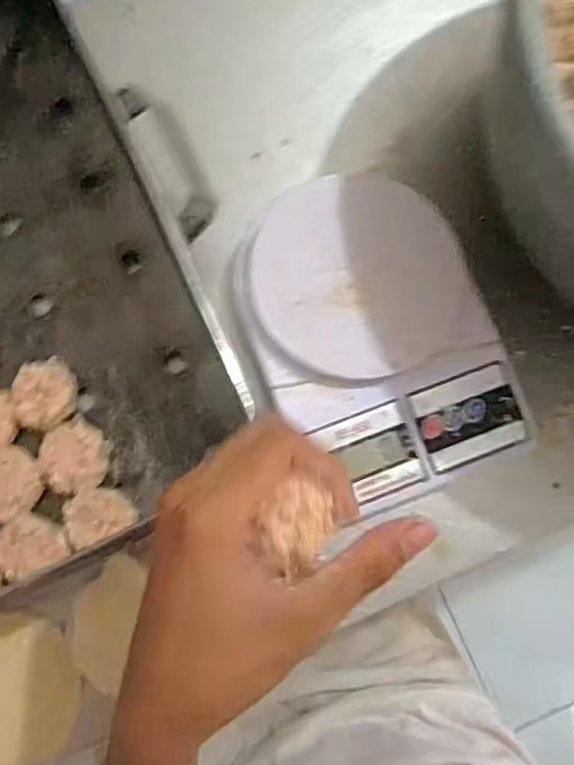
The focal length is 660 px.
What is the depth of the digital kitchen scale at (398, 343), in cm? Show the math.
Endpoints: (303, 182), (433, 488)
Actual span ≈ 21.1 cm
Apparent span = √((433 - 303)² + (488 - 182)²) = 332 px
Distance from the camera = focal length × actual span / apparent span = 660 × 21.1 / 332 = 41.9 cm
